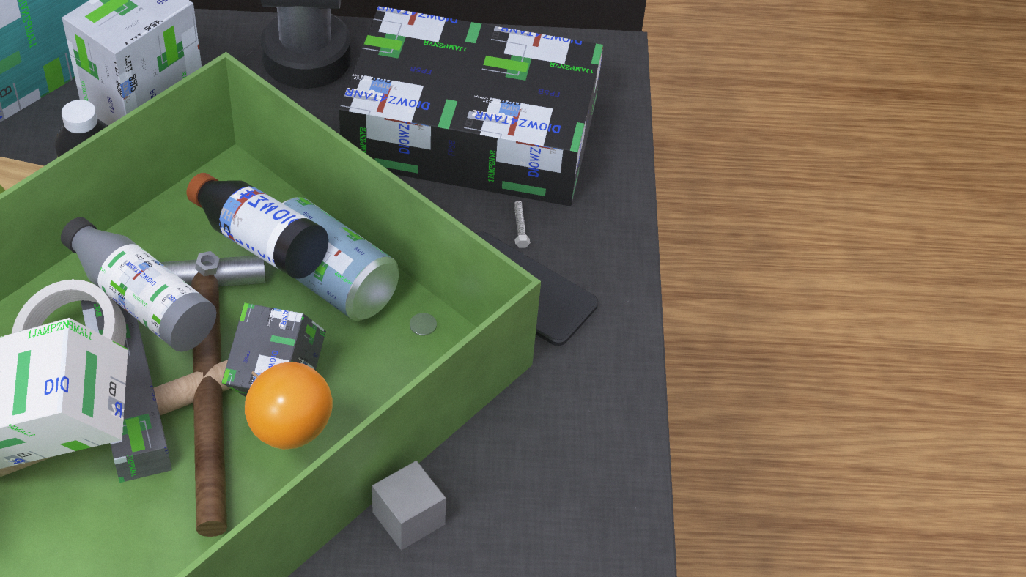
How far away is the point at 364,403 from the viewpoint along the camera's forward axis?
141.1 cm

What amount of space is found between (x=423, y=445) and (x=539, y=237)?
280 millimetres

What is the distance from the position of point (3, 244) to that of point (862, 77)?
5.253 feet

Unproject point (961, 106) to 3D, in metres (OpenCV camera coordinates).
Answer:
(0.724, -0.294, 2.582)

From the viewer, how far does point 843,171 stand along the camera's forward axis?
2476 mm

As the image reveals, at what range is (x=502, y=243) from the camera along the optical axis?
1.530 meters

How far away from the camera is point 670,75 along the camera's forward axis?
2.591 meters

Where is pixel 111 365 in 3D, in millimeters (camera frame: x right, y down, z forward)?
(-317, 61, 1259)

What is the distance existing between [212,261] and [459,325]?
23.4 cm

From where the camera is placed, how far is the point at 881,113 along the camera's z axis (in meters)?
2.562

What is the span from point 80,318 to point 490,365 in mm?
383

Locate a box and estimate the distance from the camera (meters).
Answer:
(473, 104), 1.547 meters

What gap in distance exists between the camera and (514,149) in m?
1.529

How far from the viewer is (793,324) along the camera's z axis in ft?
7.476

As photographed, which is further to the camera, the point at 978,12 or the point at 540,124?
the point at 978,12

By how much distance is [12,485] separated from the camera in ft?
4.392

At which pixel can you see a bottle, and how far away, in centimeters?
(141, 285), 135.0 centimeters

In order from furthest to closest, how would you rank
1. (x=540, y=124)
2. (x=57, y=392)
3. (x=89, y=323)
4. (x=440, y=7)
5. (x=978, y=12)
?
(x=978, y=12) > (x=440, y=7) > (x=540, y=124) > (x=89, y=323) > (x=57, y=392)

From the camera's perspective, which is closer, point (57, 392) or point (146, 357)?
point (57, 392)
